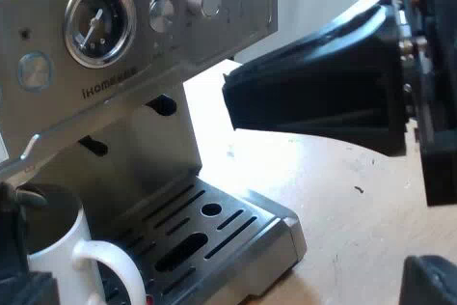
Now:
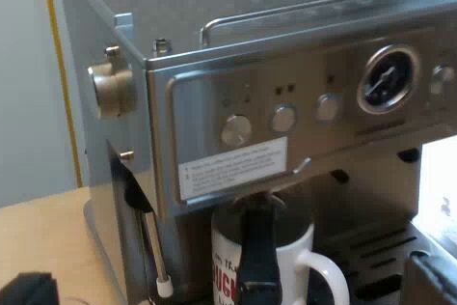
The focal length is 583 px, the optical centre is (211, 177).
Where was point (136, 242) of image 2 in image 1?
out of view
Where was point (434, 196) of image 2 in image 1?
[216, 143]
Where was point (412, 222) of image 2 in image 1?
[198, 176]
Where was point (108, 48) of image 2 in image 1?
out of view
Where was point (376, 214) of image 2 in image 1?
[160, 179]
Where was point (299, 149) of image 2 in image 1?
[17, 128]
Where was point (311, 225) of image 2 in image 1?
[81, 211]
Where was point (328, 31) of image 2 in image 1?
out of view
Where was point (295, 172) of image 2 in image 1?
[22, 157]
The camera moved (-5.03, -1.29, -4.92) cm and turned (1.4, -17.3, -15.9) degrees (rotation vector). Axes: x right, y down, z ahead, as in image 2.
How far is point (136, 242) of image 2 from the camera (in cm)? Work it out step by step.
Same point in image 1: out of view, so can't triangulate
Estimated depth: about 48.7 cm
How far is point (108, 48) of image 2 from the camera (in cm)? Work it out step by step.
Same point in image 1: out of view, so can't triangulate
Estimated depth: about 34.6 cm
